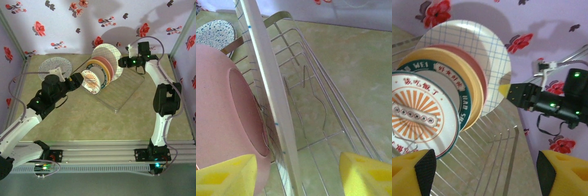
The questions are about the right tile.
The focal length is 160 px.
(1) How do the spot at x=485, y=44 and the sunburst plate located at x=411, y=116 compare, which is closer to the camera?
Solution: The nearer one is the sunburst plate located at x=411, y=116.
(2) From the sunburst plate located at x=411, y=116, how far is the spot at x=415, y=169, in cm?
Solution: Straight line: 24.5 centimeters.
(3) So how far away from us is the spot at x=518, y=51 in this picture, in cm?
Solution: Roughly 69.7 centimeters from the viewpoint.
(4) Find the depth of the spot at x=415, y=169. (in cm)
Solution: Around 7.0 centimeters.
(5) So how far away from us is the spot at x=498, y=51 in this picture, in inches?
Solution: About 15.9 inches.
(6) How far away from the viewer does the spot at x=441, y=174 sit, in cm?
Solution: 38.3 centimeters from the camera.
